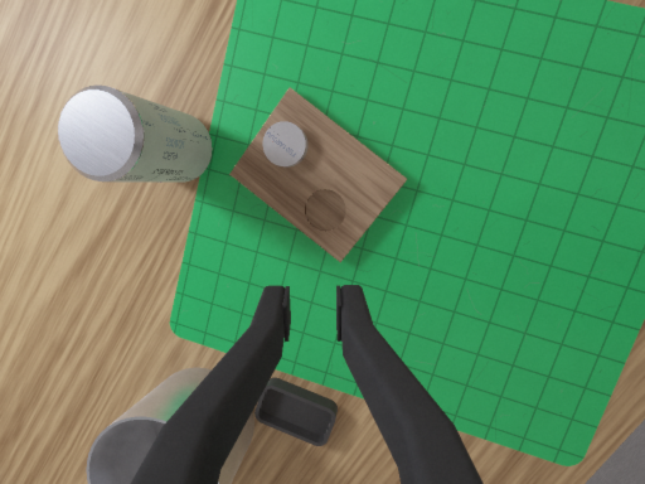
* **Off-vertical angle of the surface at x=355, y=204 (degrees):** 90°
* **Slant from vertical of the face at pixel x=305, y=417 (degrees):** 90°
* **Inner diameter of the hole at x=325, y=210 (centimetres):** 3.8 cm
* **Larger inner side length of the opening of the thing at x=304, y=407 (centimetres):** 7.1 cm
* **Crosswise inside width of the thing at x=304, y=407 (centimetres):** 3.6 cm
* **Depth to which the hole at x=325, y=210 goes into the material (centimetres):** 0.5 cm
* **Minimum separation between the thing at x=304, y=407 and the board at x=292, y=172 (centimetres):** 14.0 cm
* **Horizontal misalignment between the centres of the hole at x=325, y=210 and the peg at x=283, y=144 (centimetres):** 6.8 cm
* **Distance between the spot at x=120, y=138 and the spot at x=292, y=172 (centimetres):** 14.6 cm
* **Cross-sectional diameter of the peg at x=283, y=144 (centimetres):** 3.9 cm
